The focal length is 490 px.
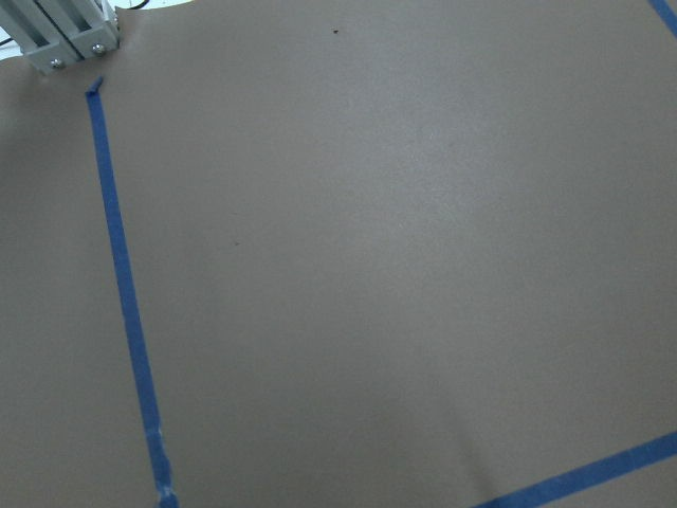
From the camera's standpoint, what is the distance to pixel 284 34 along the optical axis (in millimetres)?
365

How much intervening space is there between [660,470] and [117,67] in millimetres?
430

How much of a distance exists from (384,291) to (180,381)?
12.9 cm

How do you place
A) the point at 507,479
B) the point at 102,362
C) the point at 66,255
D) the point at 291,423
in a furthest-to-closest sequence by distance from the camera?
the point at 66,255
the point at 102,362
the point at 291,423
the point at 507,479

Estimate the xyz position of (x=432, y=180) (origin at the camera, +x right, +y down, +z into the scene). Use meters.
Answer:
(0.058, -0.046, 0.310)

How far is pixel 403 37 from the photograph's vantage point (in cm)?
35.1

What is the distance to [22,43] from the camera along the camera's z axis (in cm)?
34.6

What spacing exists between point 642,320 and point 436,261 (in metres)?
0.115

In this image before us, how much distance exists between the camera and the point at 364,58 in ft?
1.144

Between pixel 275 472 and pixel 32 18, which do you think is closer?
pixel 275 472

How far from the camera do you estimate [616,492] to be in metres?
0.239

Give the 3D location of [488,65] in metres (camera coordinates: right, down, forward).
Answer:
(0.102, -0.128, 0.335)

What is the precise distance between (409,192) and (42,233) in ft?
0.805

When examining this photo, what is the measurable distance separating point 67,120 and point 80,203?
0.073m

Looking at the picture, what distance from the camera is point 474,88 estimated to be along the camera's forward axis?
1.081 ft

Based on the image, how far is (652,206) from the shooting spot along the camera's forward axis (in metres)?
0.287

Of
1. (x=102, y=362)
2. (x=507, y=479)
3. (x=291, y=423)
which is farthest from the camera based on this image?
(x=102, y=362)

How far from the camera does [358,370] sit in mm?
274

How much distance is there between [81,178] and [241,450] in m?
0.216

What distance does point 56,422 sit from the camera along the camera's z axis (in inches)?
11.11

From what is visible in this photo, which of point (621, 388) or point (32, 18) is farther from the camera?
point (32, 18)

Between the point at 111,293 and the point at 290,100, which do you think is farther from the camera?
the point at 290,100

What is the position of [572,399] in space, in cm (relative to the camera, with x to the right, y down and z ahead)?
(12.2, 7.7, 25.6)
